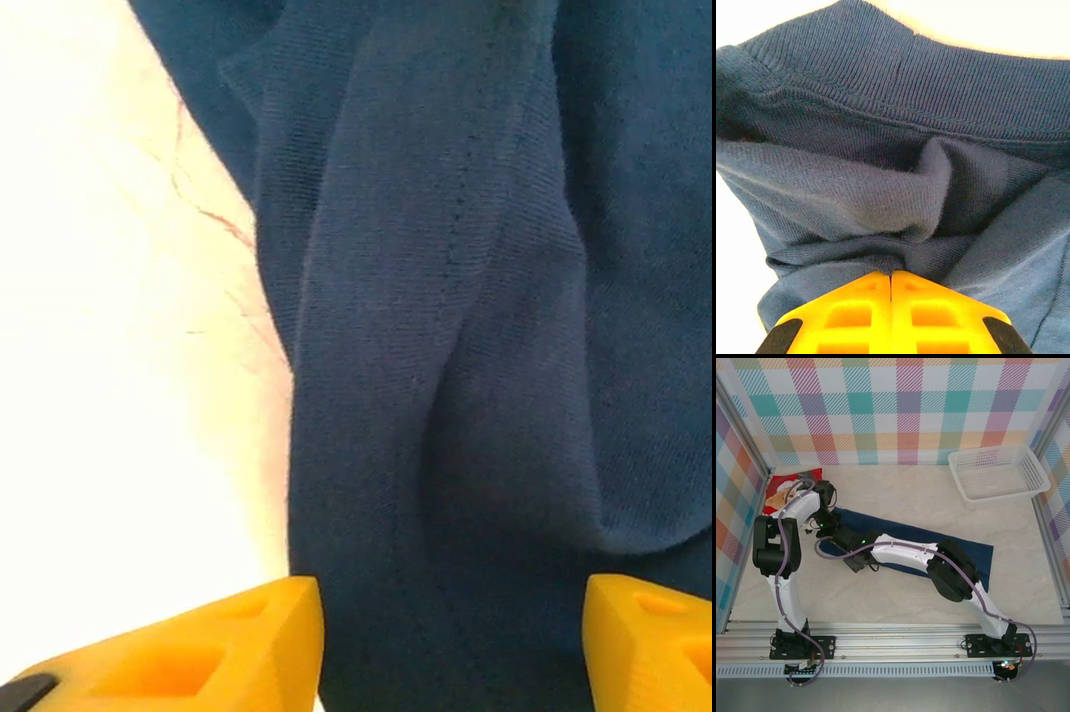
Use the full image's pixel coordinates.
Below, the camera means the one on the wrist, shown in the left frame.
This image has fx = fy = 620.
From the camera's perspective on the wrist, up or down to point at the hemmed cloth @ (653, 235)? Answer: To point right at the hemmed cloth @ (653, 235), the image-frame shift for the gripper is up.
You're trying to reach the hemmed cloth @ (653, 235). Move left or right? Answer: With the gripper as reference, the hemmed cloth @ (653, 235) sits to the right.
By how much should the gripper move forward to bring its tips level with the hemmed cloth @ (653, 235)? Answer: Along the tool axis, the hemmed cloth @ (653, 235) sits beyond the tool tip by 3.8 centimetres.
